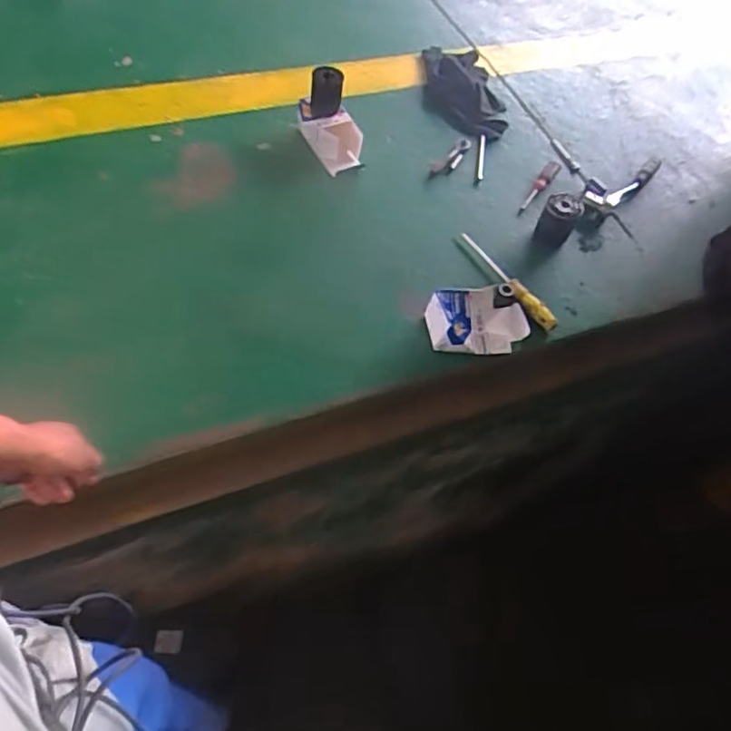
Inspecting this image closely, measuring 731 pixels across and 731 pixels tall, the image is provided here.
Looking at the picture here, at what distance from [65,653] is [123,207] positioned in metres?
0.81

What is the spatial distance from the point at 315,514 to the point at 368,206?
0.60 m

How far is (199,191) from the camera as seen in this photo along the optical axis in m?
1.18

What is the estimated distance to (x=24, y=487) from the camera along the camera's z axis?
659mm

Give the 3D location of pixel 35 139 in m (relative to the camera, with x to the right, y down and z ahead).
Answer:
(-0.621, -0.426, 1.160)

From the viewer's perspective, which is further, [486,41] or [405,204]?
[486,41]

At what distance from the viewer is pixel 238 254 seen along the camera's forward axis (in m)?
1.11

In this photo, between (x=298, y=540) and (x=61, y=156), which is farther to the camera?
(x=298, y=540)

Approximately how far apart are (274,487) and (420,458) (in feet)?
0.97

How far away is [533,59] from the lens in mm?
1554

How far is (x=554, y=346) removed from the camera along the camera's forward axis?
1.05m

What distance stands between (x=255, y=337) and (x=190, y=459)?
23.7 cm

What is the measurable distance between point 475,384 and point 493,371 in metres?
0.04

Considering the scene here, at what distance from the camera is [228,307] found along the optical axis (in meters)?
1.07

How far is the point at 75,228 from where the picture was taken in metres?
1.06

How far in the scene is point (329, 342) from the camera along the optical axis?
3.398ft

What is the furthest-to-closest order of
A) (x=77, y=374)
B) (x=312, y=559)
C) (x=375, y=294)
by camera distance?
(x=312, y=559) > (x=375, y=294) > (x=77, y=374)

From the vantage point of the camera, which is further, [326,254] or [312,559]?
[312,559]

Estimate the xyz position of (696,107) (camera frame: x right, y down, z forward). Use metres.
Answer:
(0.769, -0.598, 1.428)

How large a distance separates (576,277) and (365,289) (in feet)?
1.29

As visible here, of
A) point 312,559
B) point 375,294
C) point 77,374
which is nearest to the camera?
point 77,374

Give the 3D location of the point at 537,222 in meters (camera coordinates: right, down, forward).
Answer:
(0.334, -0.278, 1.196)

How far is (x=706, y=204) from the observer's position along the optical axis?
1.28 meters
